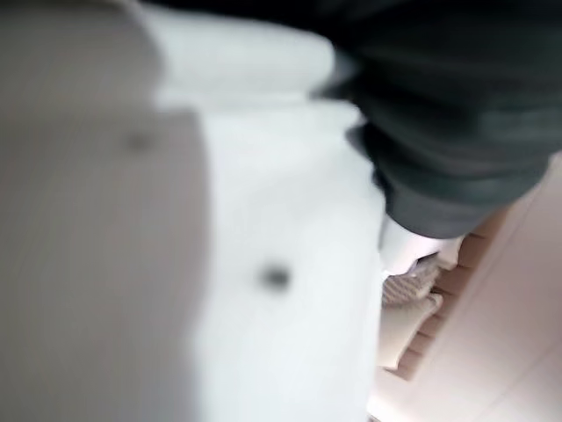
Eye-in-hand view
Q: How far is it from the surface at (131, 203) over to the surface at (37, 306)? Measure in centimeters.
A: Close to 5.0 centimetres.
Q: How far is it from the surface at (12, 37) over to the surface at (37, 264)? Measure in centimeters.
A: Close to 7.9 centimetres.
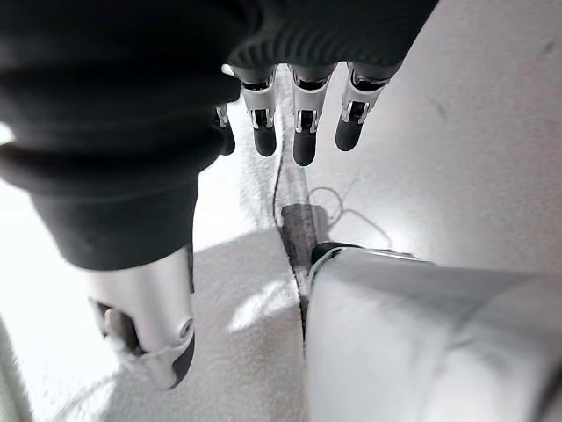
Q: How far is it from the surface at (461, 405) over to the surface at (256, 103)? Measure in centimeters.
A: Close to 15.2 centimetres.
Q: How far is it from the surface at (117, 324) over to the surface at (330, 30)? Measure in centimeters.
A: Close to 9.2 centimetres.
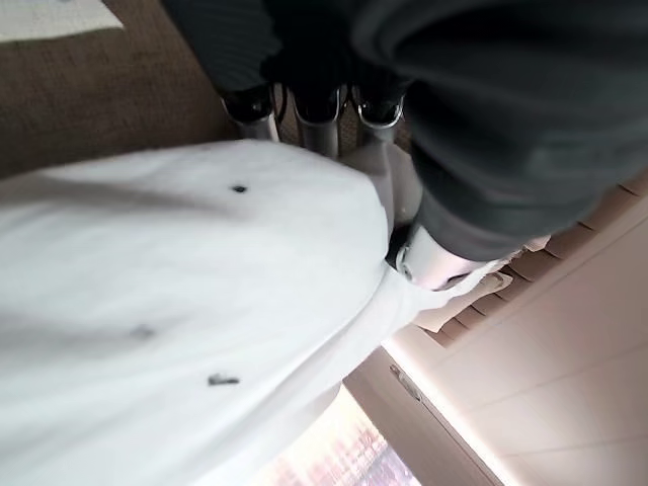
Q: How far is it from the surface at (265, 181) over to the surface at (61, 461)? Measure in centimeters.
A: Close to 10.9 centimetres.
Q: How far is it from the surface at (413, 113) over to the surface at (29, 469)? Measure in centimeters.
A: Close to 14.6 centimetres.
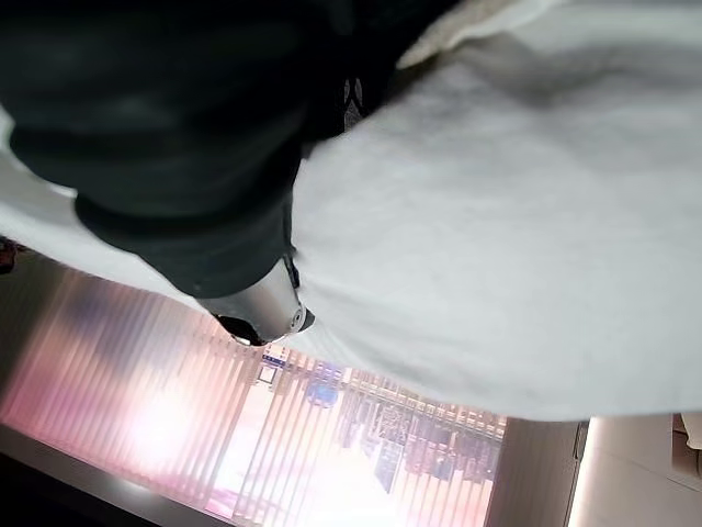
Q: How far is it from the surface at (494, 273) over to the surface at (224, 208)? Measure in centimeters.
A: Close to 7.3 centimetres.
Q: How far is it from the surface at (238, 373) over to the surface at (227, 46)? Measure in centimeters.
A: Close to 147.5 centimetres.
